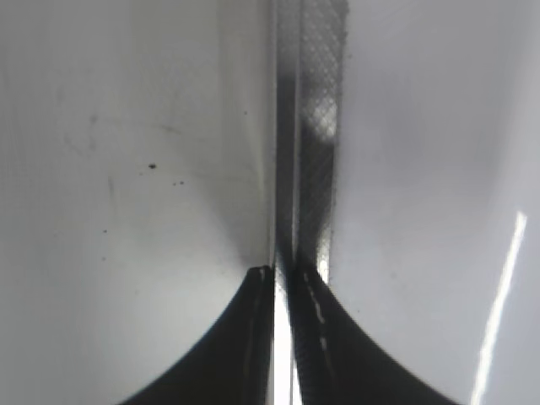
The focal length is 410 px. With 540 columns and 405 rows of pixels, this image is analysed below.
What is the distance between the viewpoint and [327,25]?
0.094m

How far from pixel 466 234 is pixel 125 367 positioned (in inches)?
4.39

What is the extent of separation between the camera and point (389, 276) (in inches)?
4.88

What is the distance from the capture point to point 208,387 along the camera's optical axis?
65 mm

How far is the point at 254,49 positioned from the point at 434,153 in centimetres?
5.4

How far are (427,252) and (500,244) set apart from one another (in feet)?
0.071

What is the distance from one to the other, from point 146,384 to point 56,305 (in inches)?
1.51

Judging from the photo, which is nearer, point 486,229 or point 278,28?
point 278,28

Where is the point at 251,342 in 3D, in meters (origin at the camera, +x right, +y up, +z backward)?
(-0.003, -0.029, -0.079)

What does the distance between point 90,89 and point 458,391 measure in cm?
15.0

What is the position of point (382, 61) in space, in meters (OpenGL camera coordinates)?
(0.026, 0.030, -0.098)

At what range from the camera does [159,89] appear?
10.4 cm

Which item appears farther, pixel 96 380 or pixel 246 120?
pixel 96 380

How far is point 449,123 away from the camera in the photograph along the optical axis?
0.104m

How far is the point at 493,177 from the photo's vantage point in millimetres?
115

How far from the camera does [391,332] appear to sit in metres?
0.131

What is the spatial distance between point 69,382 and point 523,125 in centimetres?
15.2

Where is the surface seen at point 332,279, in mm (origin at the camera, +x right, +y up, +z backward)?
(18, -26, -119)

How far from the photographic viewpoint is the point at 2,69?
0.100 m

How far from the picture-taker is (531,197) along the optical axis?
0.379ft
